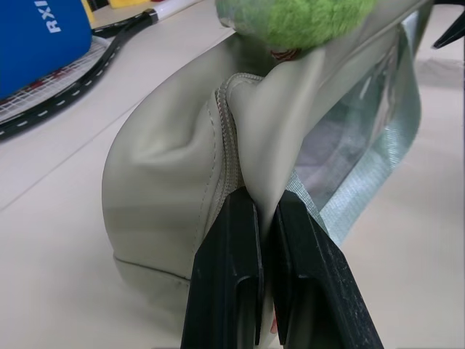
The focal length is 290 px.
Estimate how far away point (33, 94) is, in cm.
38.8
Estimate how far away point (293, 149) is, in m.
0.083
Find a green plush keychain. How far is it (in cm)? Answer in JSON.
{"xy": [285, 23], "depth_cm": 8.5}
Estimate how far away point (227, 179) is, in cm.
9.3
